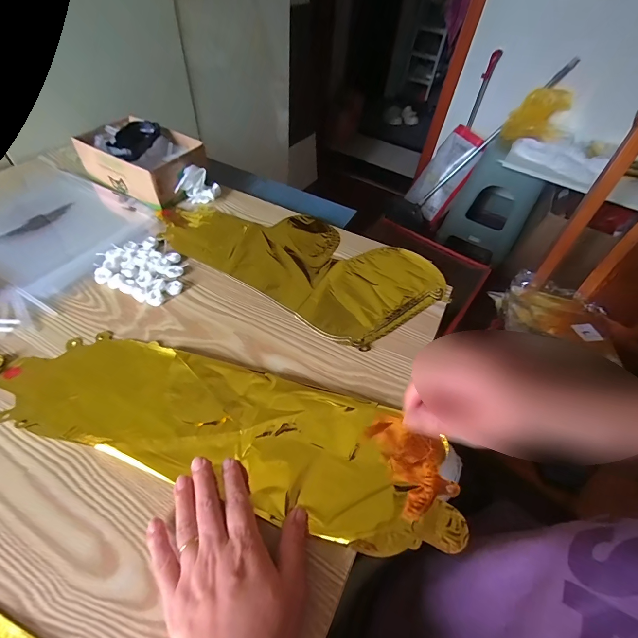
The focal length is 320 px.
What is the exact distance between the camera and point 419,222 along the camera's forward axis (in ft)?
6.677

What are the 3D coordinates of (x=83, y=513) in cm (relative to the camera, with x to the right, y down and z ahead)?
(-20.1, 16.6, 27.6)

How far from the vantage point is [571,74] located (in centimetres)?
198.5

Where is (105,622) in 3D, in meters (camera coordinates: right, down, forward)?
(-0.154, 0.220, 0.235)

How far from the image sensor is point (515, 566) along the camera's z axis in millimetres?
227

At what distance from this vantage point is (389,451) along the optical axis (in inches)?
12.38

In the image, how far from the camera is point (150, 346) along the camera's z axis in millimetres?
378

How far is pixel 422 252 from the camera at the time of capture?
100.2 cm

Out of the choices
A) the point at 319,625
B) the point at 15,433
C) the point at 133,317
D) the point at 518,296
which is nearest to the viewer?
the point at 319,625

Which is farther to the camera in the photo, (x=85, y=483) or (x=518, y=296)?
(x=518, y=296)

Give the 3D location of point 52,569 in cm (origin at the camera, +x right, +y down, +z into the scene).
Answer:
(-20.7, 19.4, 25.2)

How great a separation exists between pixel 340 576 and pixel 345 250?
1.372 ft

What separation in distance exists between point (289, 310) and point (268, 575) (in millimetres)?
280

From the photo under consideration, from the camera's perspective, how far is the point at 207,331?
15.90 inches

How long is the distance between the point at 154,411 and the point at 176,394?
2.5 cm

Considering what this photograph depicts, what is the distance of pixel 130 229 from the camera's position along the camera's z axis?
527mm

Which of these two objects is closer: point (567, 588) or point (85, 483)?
point (567, 588)

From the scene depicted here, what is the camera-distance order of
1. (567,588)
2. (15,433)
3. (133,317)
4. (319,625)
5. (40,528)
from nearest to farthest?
(567,588), (319,625), (40,528), (15,433), (133,317)

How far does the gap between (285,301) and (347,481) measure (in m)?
0.235

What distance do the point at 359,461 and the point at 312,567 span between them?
9.2 centimetres

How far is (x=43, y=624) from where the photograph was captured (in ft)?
0.759

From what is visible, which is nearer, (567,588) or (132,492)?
(567,588)

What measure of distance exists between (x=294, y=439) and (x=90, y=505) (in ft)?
0.601
